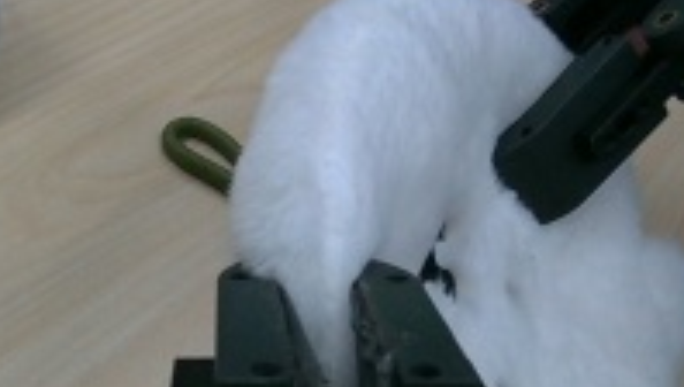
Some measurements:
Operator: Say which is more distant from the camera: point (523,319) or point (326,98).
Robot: Point (523,319) sits farther back.
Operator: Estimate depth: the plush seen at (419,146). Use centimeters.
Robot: Its depth is about 14.6 cm.
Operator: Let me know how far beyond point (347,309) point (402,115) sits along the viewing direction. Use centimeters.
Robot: By about 3.6 cm.
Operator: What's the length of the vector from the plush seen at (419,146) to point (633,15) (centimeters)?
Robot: Somewhere around 10.4 cm.
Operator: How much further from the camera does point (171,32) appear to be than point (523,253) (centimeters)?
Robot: Roughly 17.9 cm farther from the camera.
